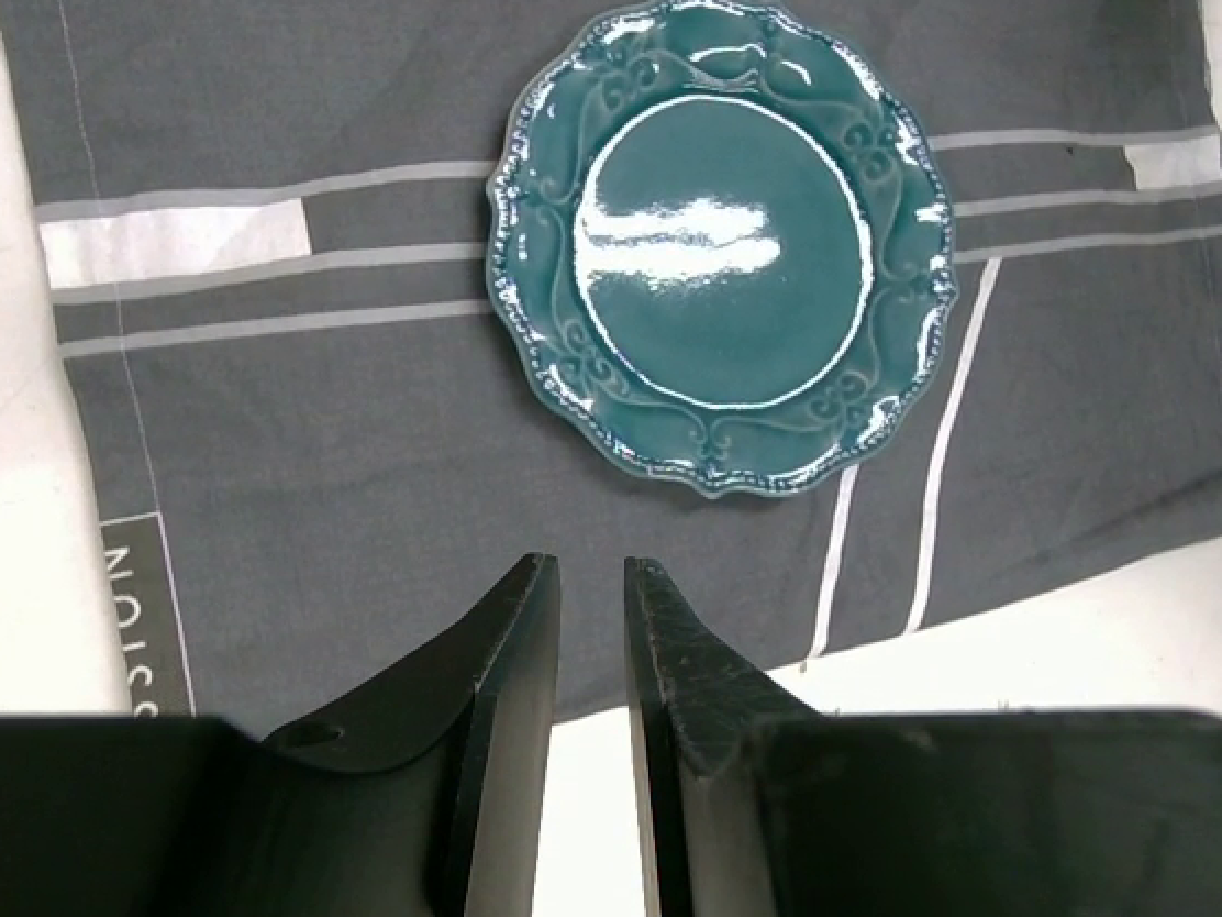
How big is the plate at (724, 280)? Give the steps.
True span ~ 20.3 cm
Edge pixels: (543, 71), (898, 425)
Apparent span = sqrt((898 - 543)**2 + (425 - 71)**2) = 501 px
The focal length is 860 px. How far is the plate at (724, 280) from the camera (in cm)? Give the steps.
Depth = focal length * true span / apparent span = 860 * 20.3 / 501 = 34.8 cm
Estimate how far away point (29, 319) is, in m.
0.29
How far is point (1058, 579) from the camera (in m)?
0.41
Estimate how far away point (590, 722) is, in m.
0.35
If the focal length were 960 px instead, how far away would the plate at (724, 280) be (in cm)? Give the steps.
Depth = focal length * true span / apparent span = 960 * 20.3 / 501 = 38.9 cm
